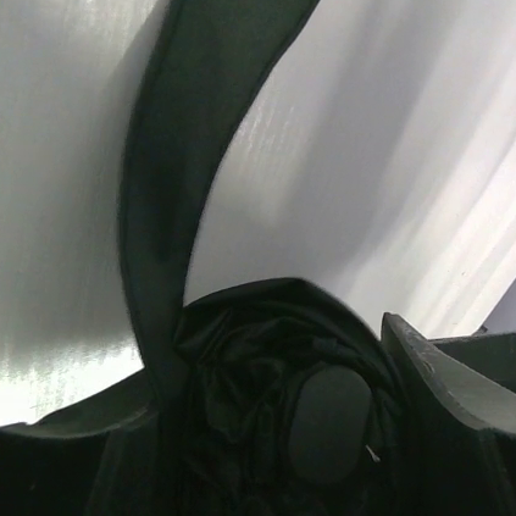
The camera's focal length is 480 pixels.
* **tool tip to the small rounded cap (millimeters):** 62
